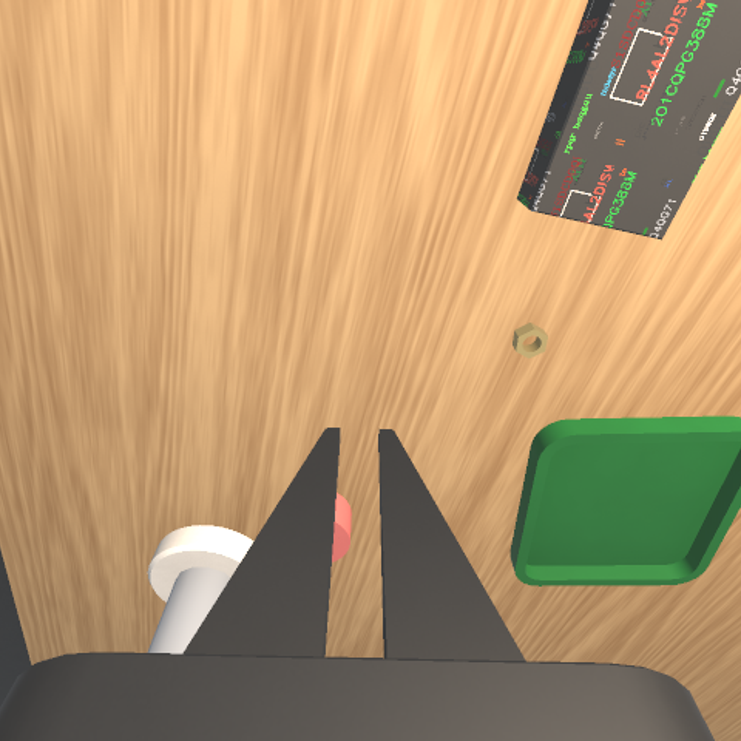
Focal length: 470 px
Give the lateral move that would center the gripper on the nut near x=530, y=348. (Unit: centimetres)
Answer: right: 9.4
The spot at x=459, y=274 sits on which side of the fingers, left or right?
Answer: right
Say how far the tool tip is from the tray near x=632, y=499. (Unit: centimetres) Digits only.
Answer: 26.1
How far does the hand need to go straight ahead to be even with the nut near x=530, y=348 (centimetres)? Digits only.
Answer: 10.8
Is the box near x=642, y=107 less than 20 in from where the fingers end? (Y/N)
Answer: Y
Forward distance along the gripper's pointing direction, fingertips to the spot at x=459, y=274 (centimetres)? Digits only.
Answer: 11.3
